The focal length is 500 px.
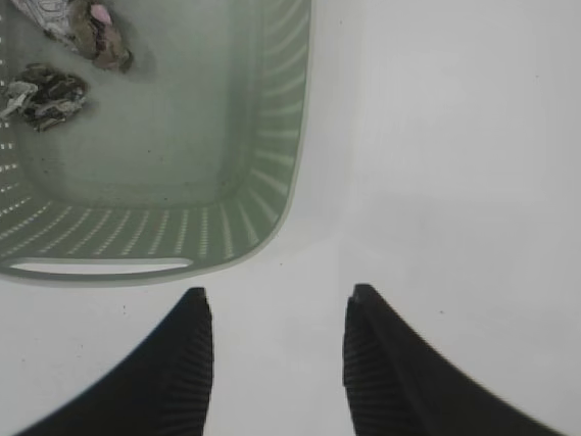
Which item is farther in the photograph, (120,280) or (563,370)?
(563,370)

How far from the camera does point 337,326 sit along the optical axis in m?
0.298

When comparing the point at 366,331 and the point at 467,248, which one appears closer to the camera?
the point at 366,331

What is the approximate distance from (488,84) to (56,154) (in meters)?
0.244

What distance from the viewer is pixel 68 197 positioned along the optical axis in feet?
0.877

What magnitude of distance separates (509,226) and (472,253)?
27 millimetres

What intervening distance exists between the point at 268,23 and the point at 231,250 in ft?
0.424

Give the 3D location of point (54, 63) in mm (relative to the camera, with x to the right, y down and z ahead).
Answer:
(-123, -80, 257)

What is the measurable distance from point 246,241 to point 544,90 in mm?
206

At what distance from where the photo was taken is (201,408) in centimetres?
10.6

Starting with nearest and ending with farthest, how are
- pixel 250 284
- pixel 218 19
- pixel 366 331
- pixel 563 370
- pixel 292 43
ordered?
pixel 366 331 → pixel 292 43 → pixel 218 19 → pixel 250 284 → pixel 563 370

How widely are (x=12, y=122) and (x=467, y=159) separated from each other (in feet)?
0.818

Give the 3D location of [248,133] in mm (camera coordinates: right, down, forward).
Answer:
(-23, -47, 274)

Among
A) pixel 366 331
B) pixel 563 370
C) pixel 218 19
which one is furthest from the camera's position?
pixel 563 370

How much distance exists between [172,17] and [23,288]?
16.7 centimetres

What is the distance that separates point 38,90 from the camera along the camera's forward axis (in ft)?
0.785

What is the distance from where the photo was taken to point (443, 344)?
307 mm

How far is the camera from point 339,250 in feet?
0.959

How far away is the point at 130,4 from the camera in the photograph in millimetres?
260

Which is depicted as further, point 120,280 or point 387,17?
point 387,17

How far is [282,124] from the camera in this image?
22.8cm

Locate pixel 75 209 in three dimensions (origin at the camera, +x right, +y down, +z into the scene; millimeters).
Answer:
(-113, -4, 263)

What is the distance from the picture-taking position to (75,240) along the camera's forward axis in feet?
0.727
